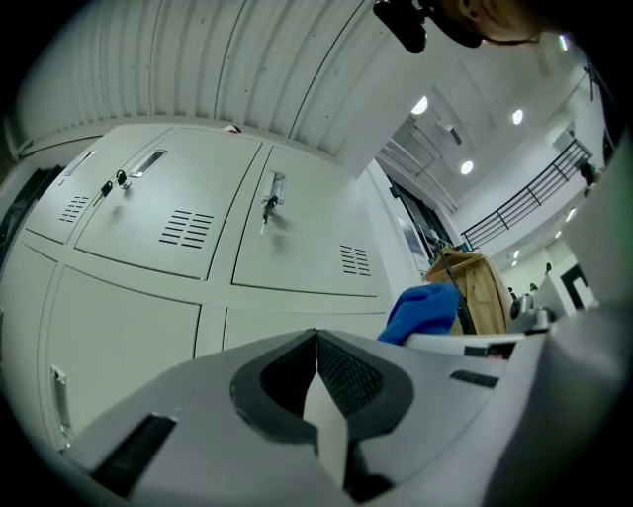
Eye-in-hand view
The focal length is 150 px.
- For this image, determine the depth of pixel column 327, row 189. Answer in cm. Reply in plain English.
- I'd estimate 37.0 cm.
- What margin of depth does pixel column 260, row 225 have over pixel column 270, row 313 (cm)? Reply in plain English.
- Close to 5.4 cm.
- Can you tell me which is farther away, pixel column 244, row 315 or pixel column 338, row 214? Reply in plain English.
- Pixel column 338, row 214 is more distant.
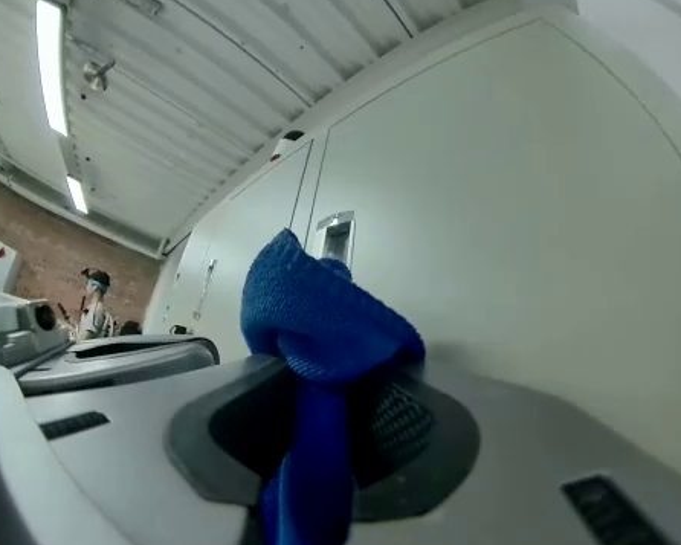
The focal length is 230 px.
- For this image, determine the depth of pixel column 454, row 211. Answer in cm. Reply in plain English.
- I'd estimate 12.6 cm.
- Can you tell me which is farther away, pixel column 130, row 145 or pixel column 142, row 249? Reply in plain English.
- Pixel column 142, row 249 is more distant.
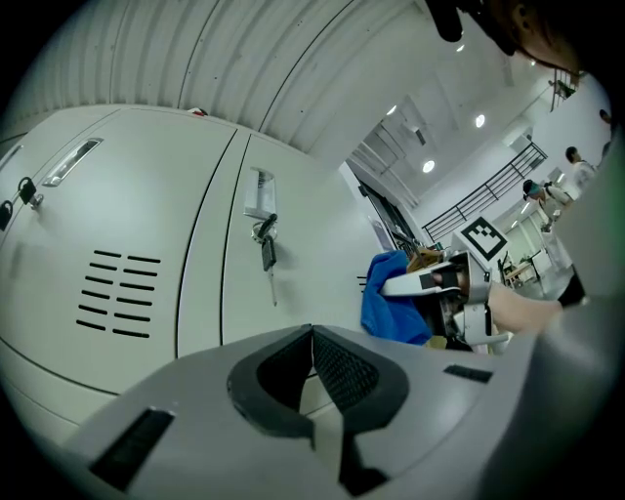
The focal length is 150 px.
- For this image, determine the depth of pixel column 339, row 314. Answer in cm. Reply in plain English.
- I'd estimate 16.0 cm.
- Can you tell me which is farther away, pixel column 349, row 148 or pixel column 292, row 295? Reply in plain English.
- Pixel column 349, row 148 is more distant.
